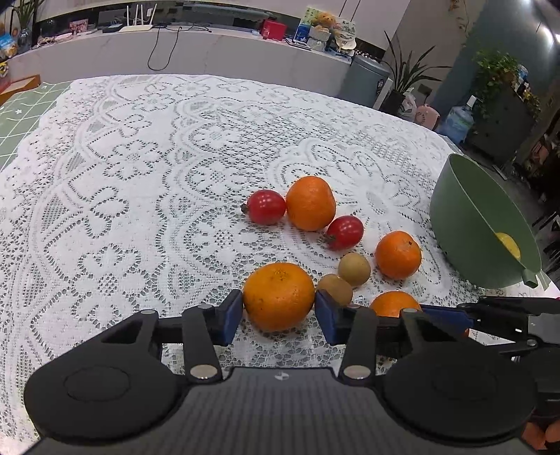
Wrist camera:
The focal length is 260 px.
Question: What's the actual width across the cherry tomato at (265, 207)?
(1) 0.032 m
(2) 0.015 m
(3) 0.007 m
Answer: (1)

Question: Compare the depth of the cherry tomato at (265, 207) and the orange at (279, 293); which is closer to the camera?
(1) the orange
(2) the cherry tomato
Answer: (1)

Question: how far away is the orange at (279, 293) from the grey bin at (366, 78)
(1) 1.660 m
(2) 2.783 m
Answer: (1)

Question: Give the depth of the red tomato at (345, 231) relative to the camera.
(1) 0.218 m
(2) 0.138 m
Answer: (1)

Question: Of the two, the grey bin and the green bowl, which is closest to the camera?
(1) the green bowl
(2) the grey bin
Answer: (1)

